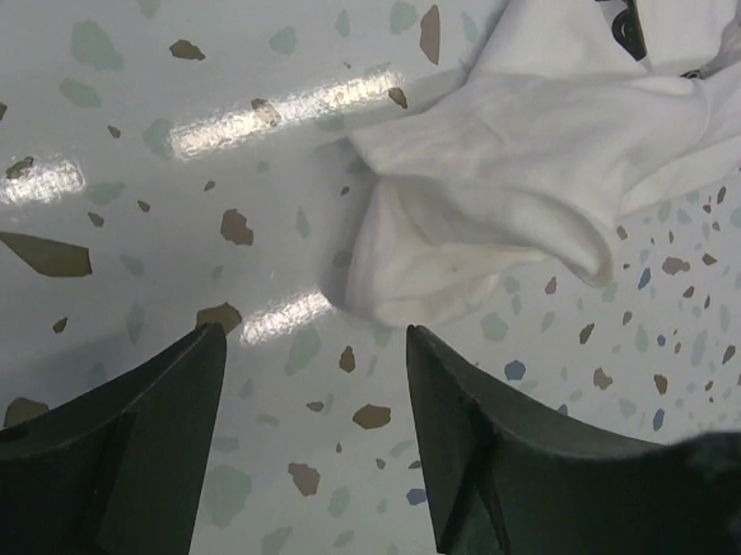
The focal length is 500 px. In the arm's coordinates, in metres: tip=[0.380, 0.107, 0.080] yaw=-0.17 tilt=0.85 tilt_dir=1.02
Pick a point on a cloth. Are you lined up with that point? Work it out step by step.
Cloth: at (567, 134)
Spot straight below the gripper: (256, 300)
Error right in the picture ≈ 0.113 m
Error up in the picture ≈ 0.069 m
Picture right, in the arm's axes = (cos(yaw), sin(yaw)) = (cos(-0.17), sin(-0.17)) = (0.986, -0.169)
Picture up, in the arm's axes = (-sin(yaw), cos(yaw)) = (0.169, 0.986)
Move = error right × picture right + error up × picture up = 0.113 × (0.986, -0.169) + 0.069 × (0.169, 0.986) = (0.123, 0.049) m
Goal = tip + move = (0.380, 0.107) + (0.123, 0.049) = (0.503, 0.156) m
Length of the move = √(0.123² + 0.049²) = 0.132 m
Lined up (within 0.02 m)? 0.132 ≥ 0.02, so no
